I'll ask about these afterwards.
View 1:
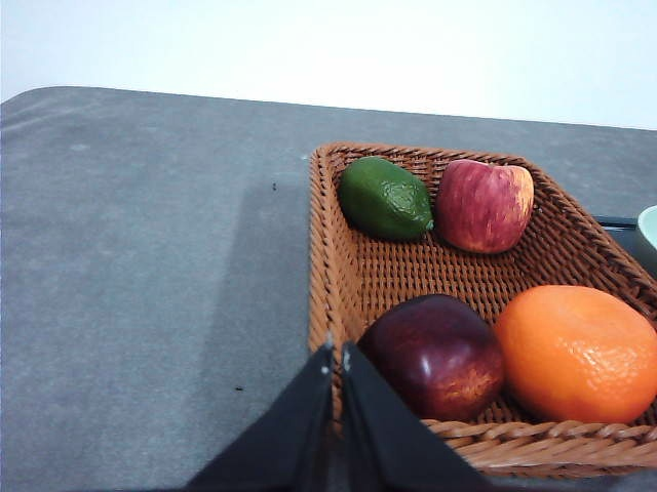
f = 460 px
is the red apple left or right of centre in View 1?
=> right
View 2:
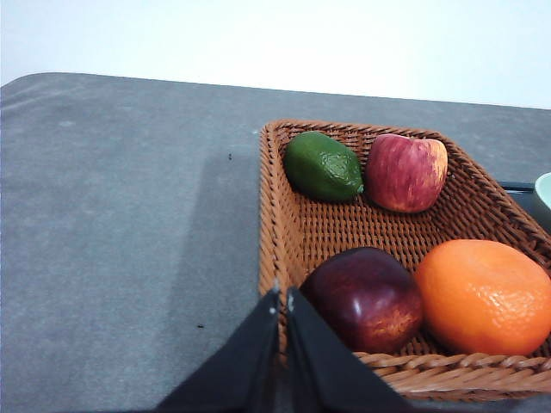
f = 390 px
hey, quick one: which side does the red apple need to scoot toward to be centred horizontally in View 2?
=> left
